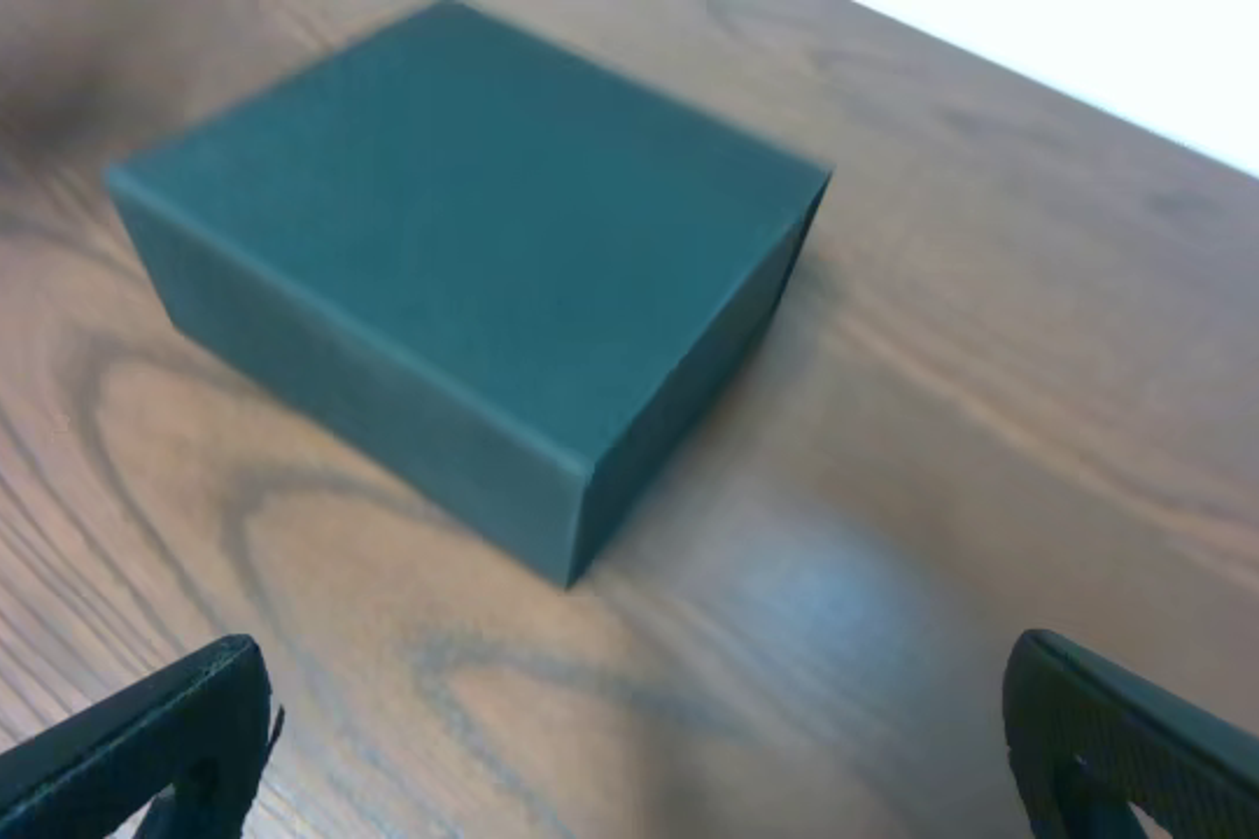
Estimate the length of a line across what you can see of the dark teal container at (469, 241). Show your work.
Actual size ≈ 18.6 cm
Edges: (321, 420), (567, 55)
Apparent size = √((567 - 321)² + (420 - 55)²) = 440 px
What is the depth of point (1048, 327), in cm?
39.1
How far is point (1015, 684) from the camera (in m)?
0.09
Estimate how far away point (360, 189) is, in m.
0.26
